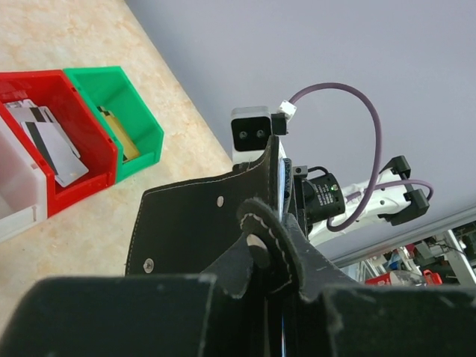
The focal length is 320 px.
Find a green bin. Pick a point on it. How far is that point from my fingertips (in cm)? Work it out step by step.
Where the fingertips would meet: pixel (274, 219), depth ≈ 14.9 cm
Green bin: pixel (102, 84), depth ≈ 56.5 cm
Ahead = object depth − fingertip depth = 56.5 − 14.9 = 41.6 cm
Right of the fingertips ≈ -30.3 cm
Down from the fingertips ≈ -18.3 cm
Straight-line distance = √(ahead² + right² + down²) = √(41.6² + (-30.3)² + (-18.3)²) = 54.6 cm
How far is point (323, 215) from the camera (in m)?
0.406
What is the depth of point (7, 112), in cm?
37.9
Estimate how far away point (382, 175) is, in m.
0.516
